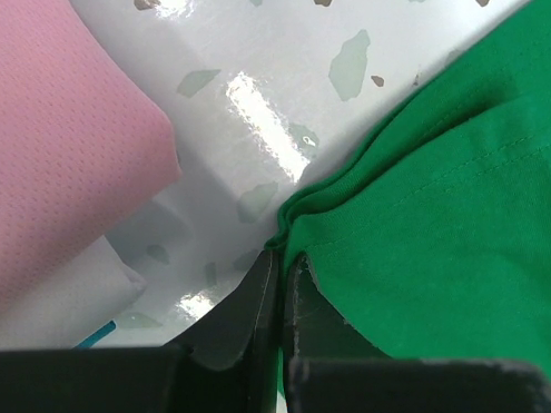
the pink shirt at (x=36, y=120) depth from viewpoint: 3.0 in.
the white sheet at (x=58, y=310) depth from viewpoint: 4.0 in.
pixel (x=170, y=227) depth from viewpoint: 5.6 in.
